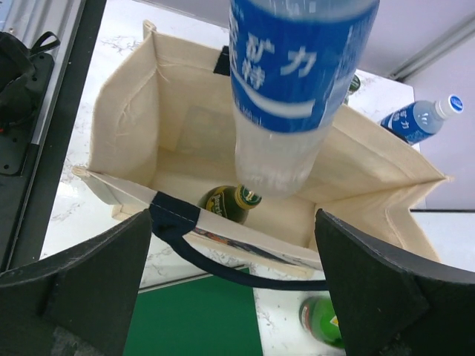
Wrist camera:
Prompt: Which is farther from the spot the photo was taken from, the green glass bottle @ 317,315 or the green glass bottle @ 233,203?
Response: green glass bottle @ 317,315

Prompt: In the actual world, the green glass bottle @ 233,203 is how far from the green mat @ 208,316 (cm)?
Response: 19.2

